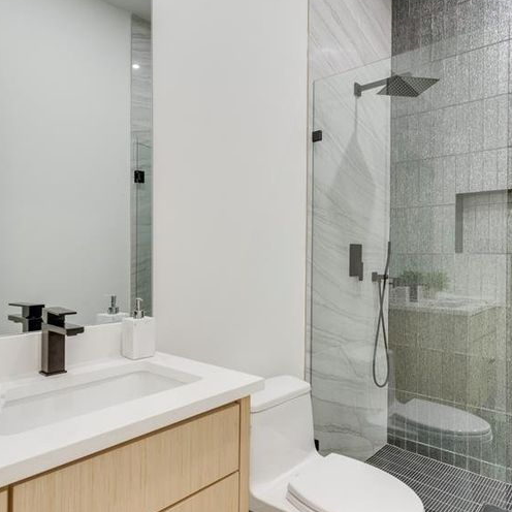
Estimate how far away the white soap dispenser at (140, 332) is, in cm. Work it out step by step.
Edges: (138, 298), (138, 359)
Physical size ≈ 18.2 cm
Size in pixels = 359 - 298 = 61 px
Focal length ≈ 440 px
Depth = focal length · physical size / size in pixels = 440 · 18.2 / 61 = 131.3 cm
